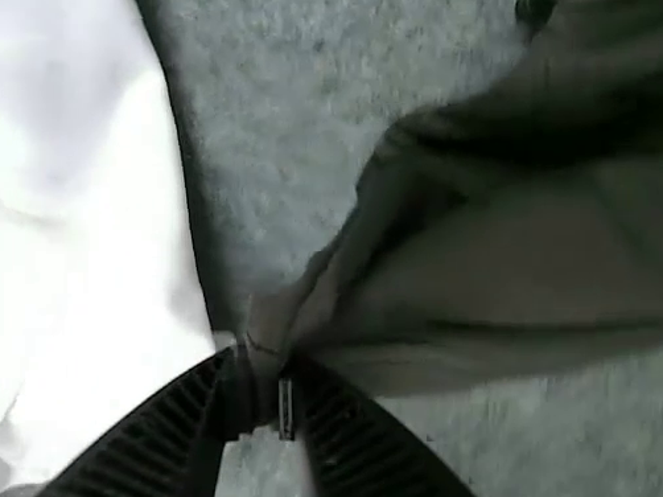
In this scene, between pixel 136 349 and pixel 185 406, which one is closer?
pixel 185 406

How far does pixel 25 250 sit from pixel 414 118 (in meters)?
0.127

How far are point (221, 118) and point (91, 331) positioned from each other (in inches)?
3.13

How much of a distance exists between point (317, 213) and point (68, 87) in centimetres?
8.6

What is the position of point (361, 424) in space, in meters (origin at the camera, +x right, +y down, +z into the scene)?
(0.005, 0.031, 0.104)

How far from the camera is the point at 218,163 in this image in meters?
0.198

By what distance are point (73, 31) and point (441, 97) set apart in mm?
112

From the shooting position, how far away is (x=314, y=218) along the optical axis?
7.98 inches

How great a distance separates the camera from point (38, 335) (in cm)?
18.2

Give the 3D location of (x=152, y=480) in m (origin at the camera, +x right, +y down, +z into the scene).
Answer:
(-0.027, 0.035, 0.088)

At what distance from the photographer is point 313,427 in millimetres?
104

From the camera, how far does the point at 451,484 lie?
3.51 inches

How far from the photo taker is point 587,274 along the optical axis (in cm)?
19.2

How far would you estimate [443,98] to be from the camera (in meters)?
0.191

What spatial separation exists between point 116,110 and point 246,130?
0.041 m

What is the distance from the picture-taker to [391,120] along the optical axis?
197mm

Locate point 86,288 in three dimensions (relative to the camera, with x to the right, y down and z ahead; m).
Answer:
(-0.076, 0.012, 0.181)

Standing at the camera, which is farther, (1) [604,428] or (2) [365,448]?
(1) [604,428]

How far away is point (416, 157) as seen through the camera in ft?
0.620

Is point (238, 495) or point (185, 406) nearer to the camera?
point (185, 406)

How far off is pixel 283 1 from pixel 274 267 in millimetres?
85
